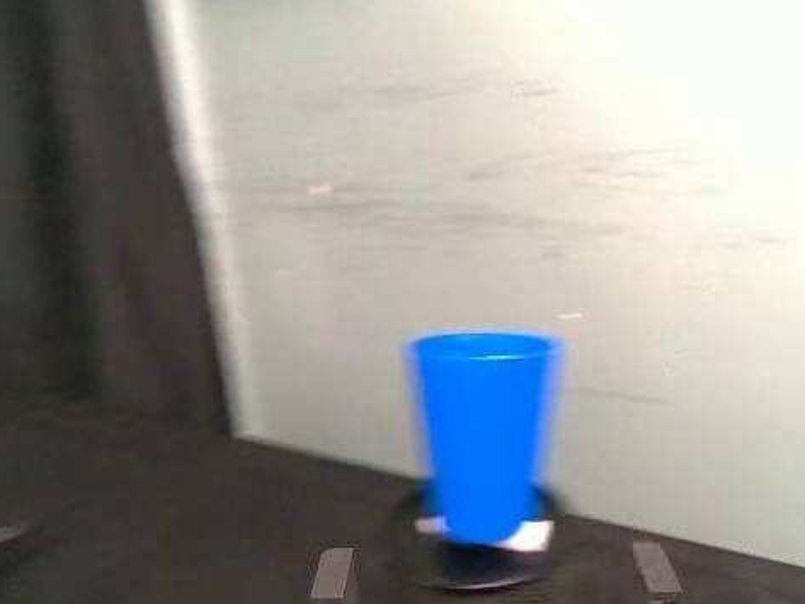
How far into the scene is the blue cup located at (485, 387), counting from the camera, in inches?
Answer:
Roughly 10.1 in
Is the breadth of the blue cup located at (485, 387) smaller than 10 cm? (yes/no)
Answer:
Yes
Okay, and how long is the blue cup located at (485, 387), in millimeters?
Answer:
Roughly 93 mm
